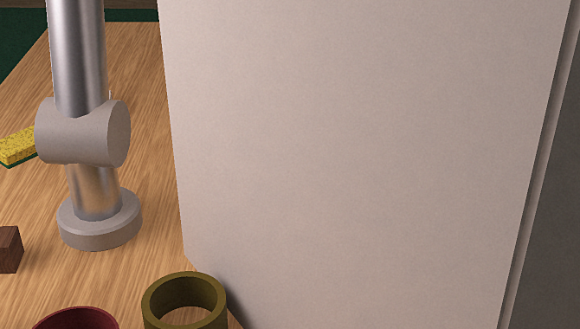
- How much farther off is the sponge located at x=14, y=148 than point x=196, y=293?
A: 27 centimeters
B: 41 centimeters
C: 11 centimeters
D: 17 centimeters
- A: 27 centimeters
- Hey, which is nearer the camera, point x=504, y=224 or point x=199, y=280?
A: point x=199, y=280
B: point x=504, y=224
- B: point x=504, y=224
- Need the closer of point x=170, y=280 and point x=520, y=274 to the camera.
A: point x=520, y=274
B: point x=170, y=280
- A: point x=520, y=274
